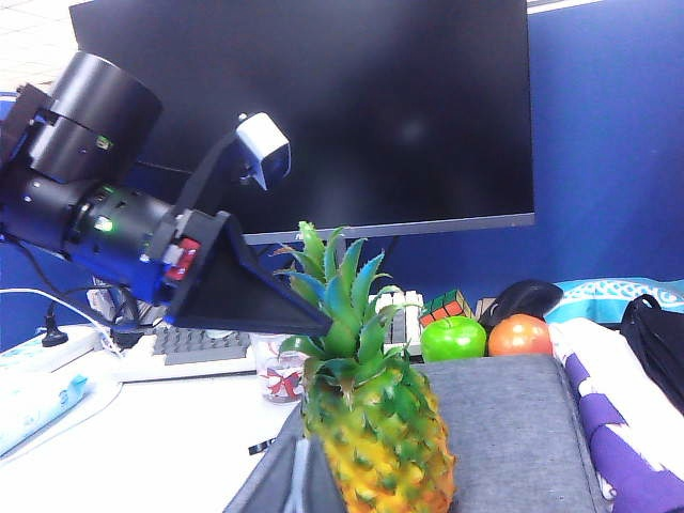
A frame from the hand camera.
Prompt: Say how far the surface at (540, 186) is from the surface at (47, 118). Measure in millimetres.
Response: 639 millimetres

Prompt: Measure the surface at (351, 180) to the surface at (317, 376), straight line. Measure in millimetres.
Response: 393 millimetres

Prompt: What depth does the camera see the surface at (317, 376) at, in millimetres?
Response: 301 millimetres

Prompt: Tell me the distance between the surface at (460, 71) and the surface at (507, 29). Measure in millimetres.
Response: 66 millimetres

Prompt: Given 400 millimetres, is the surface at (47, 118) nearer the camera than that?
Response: yes

